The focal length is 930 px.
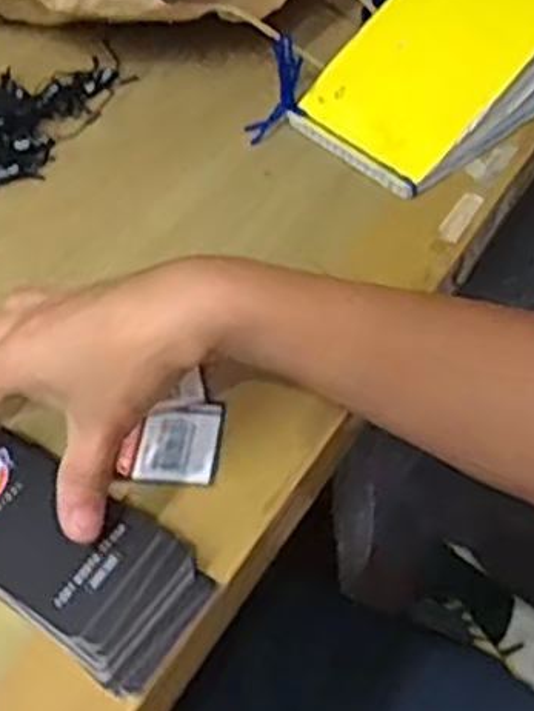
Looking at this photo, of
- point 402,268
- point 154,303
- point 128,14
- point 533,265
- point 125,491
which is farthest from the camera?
point 533,265

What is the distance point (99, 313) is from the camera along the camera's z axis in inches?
12.95

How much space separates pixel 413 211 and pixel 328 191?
0.051 m

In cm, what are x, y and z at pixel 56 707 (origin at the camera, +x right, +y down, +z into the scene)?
(-7.3, 12.1, 34.5)

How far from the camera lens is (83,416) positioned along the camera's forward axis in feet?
1.127

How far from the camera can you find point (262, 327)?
0.324m

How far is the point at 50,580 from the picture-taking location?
35.6cm

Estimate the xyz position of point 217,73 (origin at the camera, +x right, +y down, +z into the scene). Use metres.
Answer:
(-0.032, -0.183, 0.583)

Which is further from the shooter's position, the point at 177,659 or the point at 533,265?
the point at 533,265

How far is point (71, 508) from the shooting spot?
351 mm

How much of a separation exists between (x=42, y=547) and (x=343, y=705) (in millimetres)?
251

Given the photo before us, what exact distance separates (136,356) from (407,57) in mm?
293

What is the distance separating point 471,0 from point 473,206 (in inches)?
5.21

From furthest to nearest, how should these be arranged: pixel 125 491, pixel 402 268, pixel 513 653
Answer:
pixel 513 653 > pixel 402 268 > pixel 125 491

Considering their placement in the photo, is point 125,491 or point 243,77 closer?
point 125,491

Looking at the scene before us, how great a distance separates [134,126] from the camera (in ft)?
1.839

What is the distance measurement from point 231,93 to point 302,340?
289 mm

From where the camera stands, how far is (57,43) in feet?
2.045

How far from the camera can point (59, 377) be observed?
1.107 ft

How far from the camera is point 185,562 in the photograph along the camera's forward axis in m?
0.368

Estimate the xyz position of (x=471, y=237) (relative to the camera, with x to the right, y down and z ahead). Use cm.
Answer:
(10.5, -6.1, 47.0)

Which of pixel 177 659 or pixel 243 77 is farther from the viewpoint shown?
pixel 243 77

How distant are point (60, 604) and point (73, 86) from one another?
1.176ft
